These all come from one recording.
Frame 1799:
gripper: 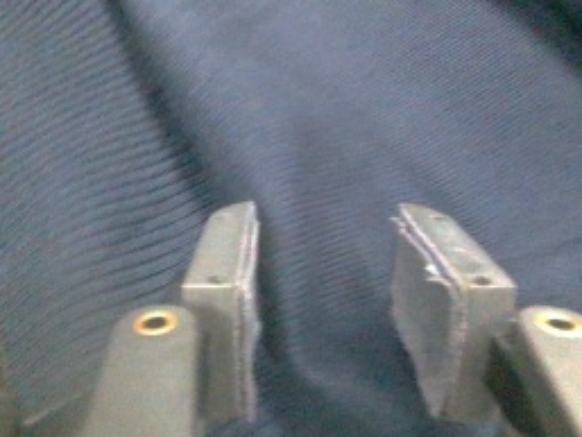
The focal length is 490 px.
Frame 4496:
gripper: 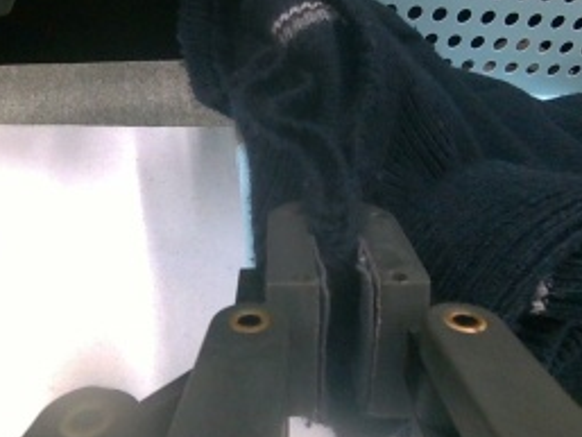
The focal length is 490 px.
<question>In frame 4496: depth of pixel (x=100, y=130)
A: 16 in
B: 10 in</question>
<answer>B: 10 in</answer>
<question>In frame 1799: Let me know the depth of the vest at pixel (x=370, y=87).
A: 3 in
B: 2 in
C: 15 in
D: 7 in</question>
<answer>D: 7 in</answer>
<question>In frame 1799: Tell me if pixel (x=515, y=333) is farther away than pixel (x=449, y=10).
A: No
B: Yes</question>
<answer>A: No</answer>
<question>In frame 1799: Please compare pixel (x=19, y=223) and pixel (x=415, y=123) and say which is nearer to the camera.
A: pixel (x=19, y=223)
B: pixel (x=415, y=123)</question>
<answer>A: pixel (x=19, y=223)</answer>
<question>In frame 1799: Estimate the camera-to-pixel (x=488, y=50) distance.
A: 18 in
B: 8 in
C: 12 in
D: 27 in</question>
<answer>B: 8 in</answer>
